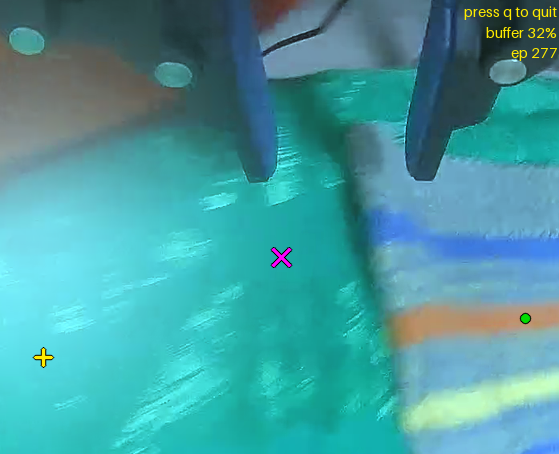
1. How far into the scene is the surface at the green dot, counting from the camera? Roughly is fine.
~149 mm
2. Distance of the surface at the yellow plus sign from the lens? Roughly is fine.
~120 mm
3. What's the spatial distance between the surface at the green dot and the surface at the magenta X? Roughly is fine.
~85 mm
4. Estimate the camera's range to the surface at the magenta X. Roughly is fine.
~140 mm
